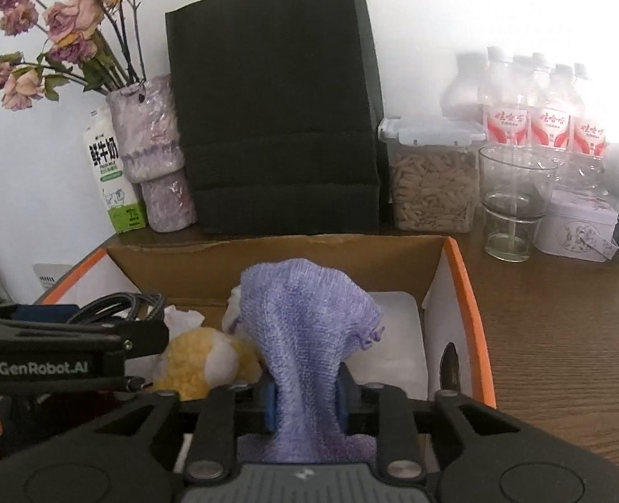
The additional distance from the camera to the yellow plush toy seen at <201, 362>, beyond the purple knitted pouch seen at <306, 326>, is 22 millimeters.
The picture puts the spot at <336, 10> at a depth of 285 millimeters.
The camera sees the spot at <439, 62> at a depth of 380 millimeters.
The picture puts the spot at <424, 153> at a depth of 344 millimeters.
